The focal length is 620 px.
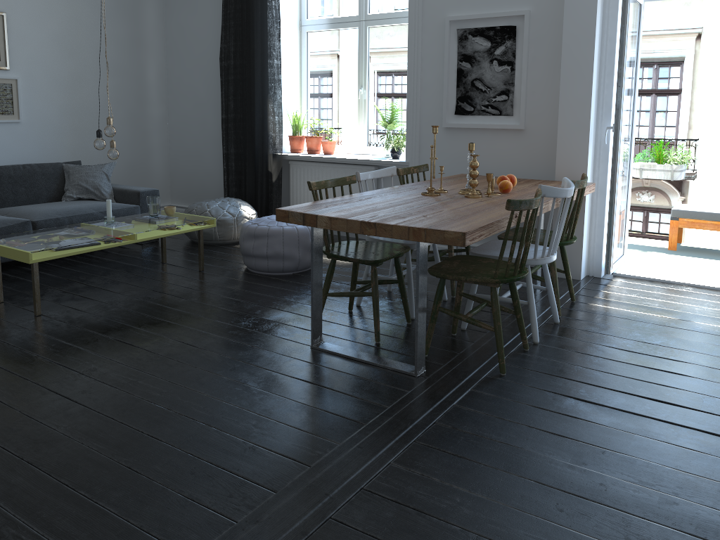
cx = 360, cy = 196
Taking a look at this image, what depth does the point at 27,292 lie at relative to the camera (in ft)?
13.3

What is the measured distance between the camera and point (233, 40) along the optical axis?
615cm

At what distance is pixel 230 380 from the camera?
9.08 ft

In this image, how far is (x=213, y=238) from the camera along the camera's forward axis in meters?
5.49

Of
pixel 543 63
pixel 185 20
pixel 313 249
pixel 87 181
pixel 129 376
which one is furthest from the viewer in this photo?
pixel 185 20

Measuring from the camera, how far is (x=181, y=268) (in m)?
4.72

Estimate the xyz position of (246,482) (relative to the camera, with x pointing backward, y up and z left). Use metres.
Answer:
(-2.01, -0.93, 0.37)

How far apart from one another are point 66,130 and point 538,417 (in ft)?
17.3

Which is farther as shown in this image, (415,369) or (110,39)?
(110,39)

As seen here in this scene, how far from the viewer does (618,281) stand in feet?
14.7

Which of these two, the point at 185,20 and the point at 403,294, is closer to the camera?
the point at 403,294

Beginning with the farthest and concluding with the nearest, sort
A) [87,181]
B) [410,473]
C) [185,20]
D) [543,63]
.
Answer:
[185,20] → [87,181] → [543,63] → [410,473]

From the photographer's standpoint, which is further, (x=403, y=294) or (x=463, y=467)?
(x=403, y=294)

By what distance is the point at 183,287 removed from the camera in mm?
4202

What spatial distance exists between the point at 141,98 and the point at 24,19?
141 centimetres

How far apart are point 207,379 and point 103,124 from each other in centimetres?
438

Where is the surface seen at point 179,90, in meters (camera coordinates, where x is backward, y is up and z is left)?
(-6.88, 1.18, 2.01)

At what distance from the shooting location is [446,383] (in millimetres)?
2747

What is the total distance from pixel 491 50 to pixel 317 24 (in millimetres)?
2169

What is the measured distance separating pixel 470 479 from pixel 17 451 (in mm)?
1580

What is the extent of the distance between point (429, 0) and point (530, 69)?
1050mm

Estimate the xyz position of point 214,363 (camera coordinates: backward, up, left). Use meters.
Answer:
(-2.95, -0.80, 0.69)

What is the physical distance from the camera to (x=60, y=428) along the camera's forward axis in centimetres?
234
